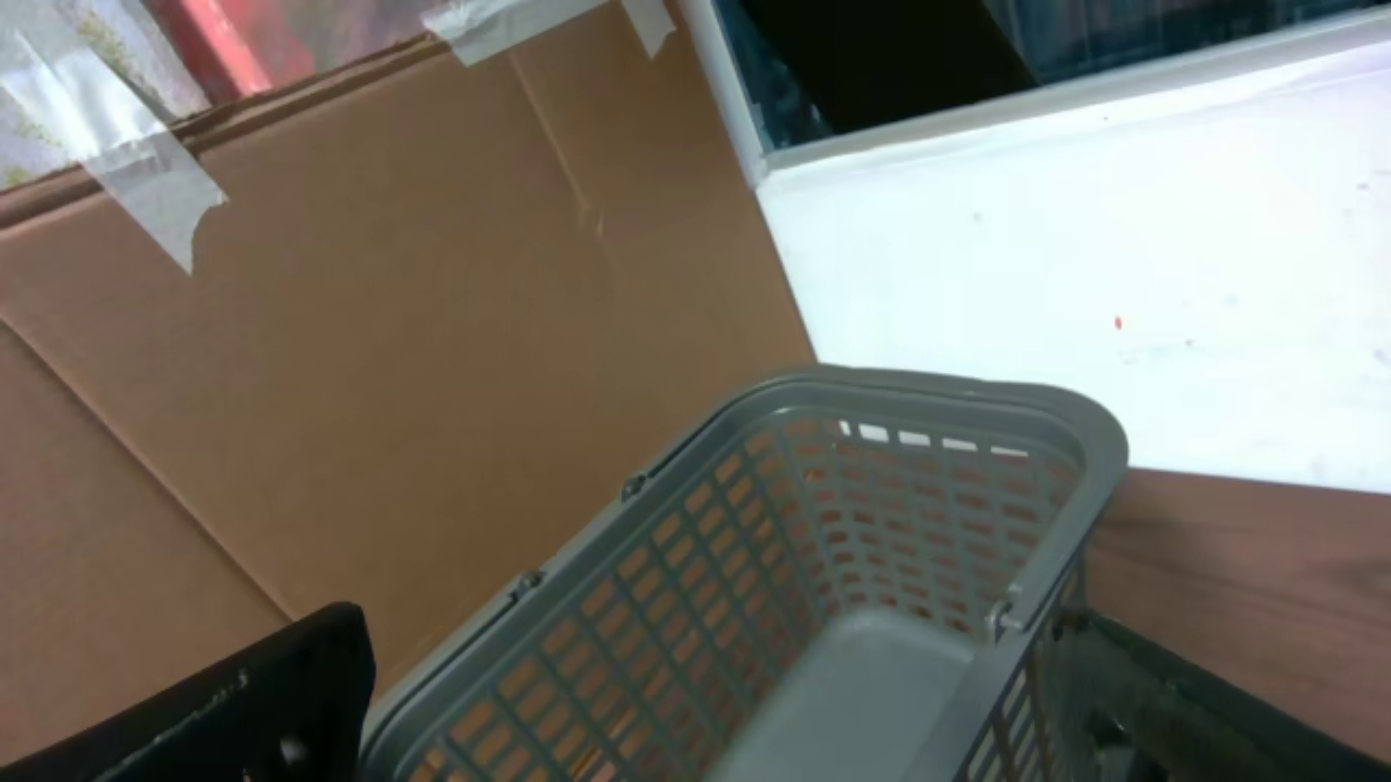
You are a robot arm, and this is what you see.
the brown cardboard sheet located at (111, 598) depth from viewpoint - 41cm
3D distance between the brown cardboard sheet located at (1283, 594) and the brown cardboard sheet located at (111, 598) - 82cm
